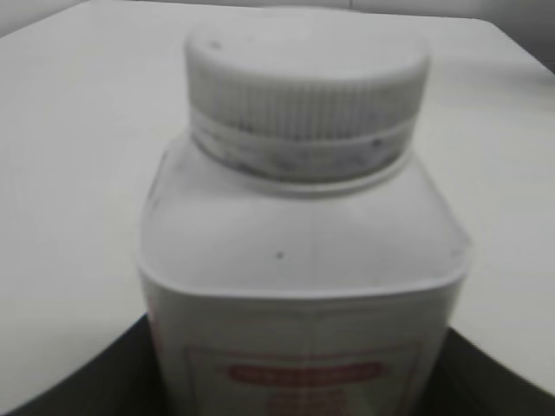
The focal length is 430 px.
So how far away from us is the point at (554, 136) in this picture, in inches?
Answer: It's about 12.5 inches away.
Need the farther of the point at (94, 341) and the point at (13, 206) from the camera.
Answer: I'd go with the point at (13, 206).
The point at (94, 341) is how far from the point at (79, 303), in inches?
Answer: Just about 0.9 inches.
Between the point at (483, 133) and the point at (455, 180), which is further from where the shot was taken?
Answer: I'd go with the point at (483, 133).
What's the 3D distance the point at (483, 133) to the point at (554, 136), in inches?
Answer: 2.0 inches or so.
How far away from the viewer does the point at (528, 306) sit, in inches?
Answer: Close to 7.3 inches.
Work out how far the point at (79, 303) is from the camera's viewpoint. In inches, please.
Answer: Around 6.9 inches.
